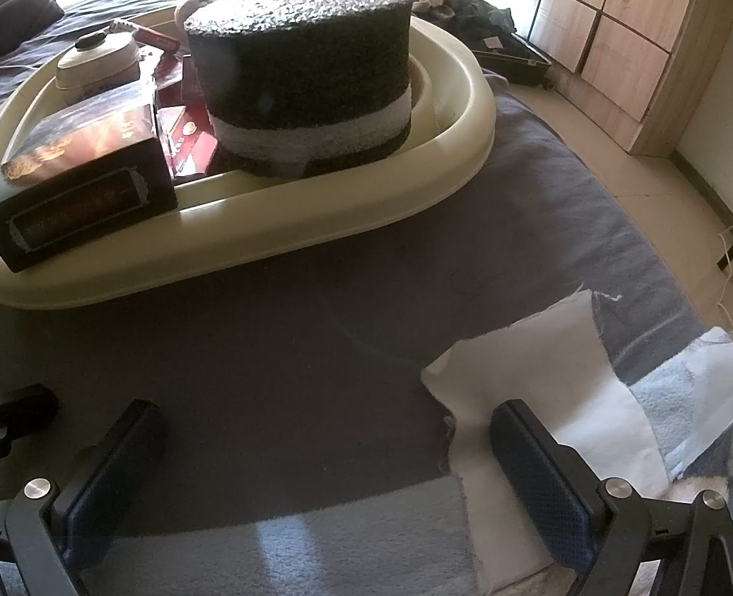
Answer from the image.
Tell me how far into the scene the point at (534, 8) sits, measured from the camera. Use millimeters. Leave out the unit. 1360
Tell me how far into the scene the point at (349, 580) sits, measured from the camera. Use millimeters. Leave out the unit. 78
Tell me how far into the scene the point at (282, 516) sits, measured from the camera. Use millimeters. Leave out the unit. 88
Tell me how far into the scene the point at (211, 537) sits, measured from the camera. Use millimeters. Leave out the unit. 81
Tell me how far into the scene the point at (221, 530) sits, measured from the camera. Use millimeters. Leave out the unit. 84
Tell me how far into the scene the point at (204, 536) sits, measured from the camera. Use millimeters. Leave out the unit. 81
